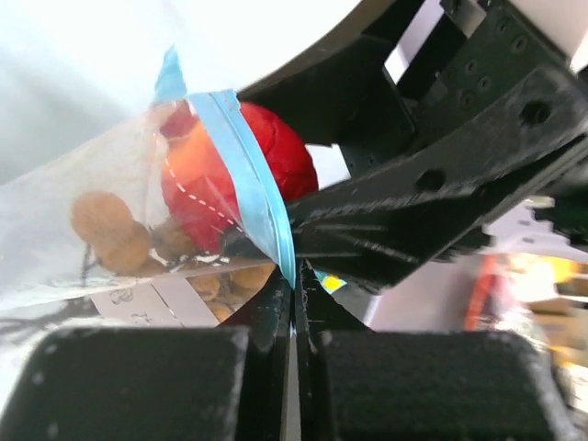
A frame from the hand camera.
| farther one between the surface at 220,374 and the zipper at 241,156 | the zipper at 241,156 |
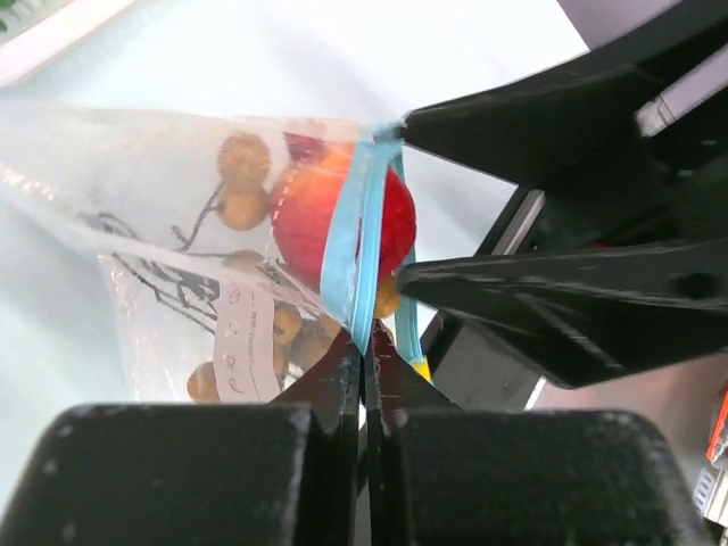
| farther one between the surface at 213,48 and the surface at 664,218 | the surface at 213,48 |
